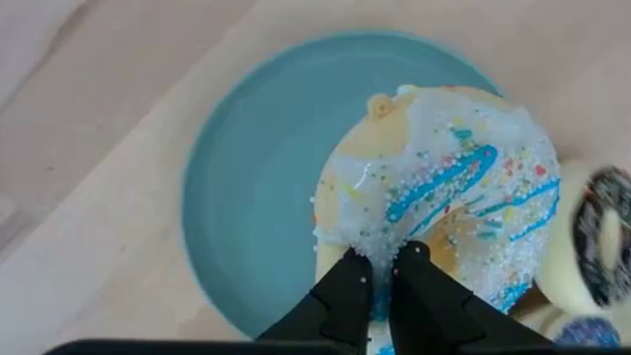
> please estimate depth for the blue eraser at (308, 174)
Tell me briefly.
I can't spot any blue eraser.
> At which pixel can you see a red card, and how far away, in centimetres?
This photo doesn't show any red card.
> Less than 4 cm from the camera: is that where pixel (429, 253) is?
no
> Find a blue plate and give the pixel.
(247, 178)
